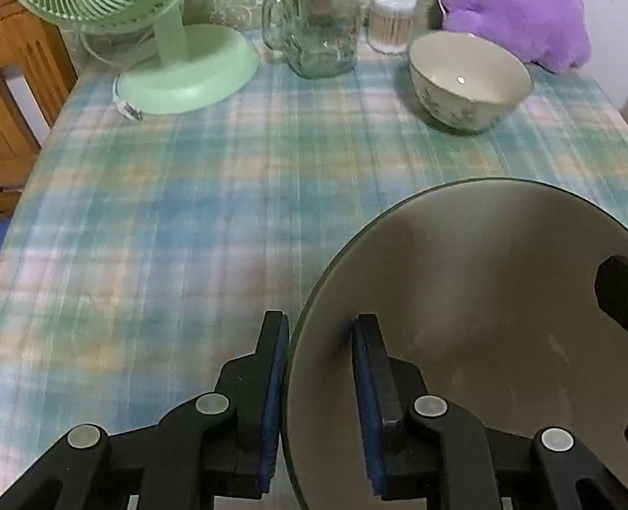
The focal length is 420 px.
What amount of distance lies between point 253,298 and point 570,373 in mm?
219

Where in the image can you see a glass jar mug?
(318, 18)

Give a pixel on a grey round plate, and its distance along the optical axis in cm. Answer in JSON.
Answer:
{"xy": [485, 320], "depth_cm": 13.7}

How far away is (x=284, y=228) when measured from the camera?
335mm

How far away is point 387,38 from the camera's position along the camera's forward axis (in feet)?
1.486

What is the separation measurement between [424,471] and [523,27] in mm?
530

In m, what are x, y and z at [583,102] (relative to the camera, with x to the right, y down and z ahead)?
(0.348, -0.188, 0.434)

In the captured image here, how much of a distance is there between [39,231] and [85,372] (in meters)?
0.151

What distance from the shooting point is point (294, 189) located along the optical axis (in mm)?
355

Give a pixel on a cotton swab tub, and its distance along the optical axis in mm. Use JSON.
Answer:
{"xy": [393, 22], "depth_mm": 429}

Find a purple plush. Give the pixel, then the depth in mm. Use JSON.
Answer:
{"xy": [516, 18], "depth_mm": 415}

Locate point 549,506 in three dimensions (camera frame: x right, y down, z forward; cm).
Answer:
(3.9, 4.3, 5.3)

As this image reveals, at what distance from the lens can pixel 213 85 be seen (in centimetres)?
41.5

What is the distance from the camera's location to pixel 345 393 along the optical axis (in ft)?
0.366

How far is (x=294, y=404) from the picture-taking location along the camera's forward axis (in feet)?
0.315

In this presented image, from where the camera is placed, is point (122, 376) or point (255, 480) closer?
point (255, 480)

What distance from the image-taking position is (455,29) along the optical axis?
1.450 ft

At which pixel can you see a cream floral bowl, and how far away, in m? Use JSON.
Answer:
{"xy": [470, 85], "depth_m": 0.394}

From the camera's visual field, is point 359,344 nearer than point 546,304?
Yes

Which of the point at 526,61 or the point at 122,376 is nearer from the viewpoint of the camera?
the point at 122,376

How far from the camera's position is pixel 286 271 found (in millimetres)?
314

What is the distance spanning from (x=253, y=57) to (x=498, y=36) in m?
0.304
